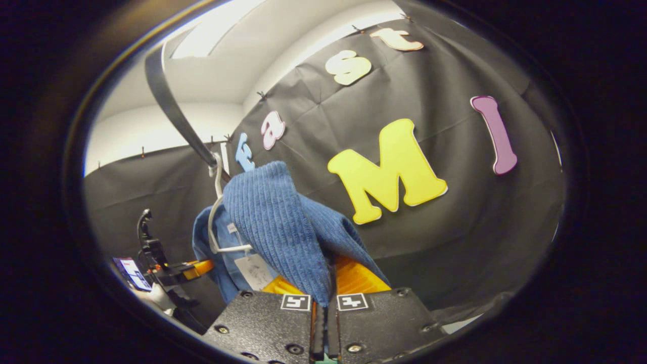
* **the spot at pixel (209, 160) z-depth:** 0.21 m
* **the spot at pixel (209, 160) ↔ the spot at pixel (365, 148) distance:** 0.49 m
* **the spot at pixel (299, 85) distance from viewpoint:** 0.74 m
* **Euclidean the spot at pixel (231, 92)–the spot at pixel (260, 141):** 1.87 m
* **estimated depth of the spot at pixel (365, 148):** 0.55 m
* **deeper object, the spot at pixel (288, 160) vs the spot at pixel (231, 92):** the spot at pixel (231, 92)
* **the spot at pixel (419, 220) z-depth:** 0.45 m
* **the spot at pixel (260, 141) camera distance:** 0.94 m
